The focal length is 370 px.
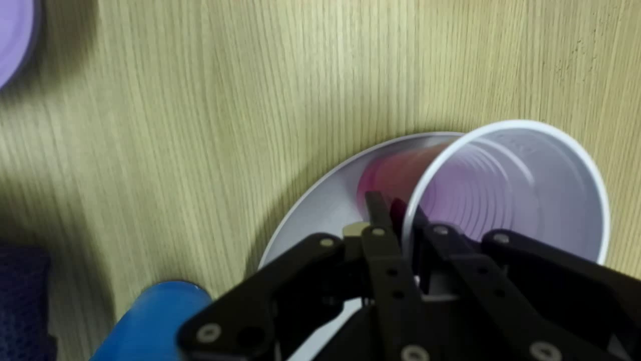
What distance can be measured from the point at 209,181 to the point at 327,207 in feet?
0.266

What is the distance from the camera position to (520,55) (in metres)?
0.265

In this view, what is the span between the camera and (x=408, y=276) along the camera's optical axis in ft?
0.306

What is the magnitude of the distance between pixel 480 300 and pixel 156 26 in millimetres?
217

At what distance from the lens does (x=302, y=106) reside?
0.241m

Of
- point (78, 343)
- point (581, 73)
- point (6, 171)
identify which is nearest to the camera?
point (6, 171)

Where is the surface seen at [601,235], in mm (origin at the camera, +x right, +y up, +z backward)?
(118, -25, -156)

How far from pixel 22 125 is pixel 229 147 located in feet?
0.380

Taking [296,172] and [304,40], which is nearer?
[304,40]

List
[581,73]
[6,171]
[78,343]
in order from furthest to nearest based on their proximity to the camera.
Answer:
[581,73], [78,343], [6,171]

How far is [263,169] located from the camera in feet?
0.810

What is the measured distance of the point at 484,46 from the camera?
25.7 centimetres

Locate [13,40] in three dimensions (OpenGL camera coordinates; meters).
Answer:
(-0.167, 0.073, -0.197)

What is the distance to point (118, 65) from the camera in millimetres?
213

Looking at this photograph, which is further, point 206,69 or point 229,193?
point 229,193

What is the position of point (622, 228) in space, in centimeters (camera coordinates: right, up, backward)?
(26.4, -4.6, -32.4)

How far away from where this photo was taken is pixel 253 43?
0.738 feet

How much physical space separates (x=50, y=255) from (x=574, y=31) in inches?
15.42

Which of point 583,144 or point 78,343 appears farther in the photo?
point 583,144

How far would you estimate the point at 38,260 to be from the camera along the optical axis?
8.36 inches

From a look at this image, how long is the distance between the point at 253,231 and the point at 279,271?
0.157 m

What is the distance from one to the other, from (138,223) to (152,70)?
98 mm

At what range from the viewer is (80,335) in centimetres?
25.0
